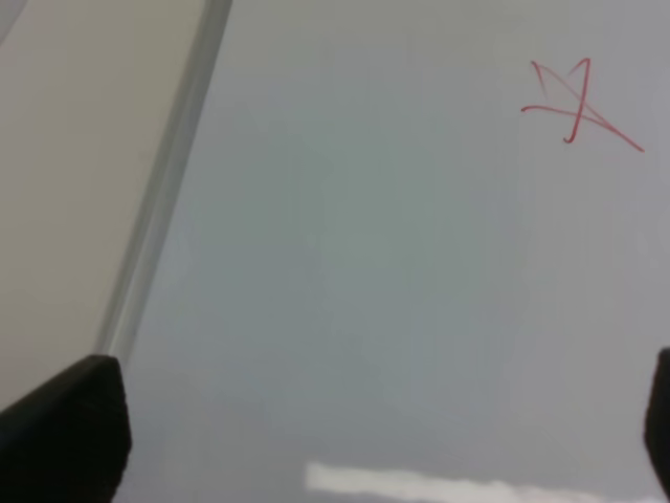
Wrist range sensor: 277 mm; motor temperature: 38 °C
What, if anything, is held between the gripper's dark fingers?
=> Nothing
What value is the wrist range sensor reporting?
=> The wrist range sensor reports 277 mm.
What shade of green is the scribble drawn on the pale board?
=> It's red, not green.
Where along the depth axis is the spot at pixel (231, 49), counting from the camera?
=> 40.4 cm
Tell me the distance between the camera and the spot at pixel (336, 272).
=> 33.3 cm
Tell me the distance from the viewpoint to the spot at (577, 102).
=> 37.6 cm
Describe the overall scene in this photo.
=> A smooth, pale grey-white board fills most of the view, with a red, star-like scribble near the top right. A grey strip runs along the board's left side, with a beige surface beyond it. Dark gripper fingers show at the lower left and right edges, and a bright white streak lies along the bottom.
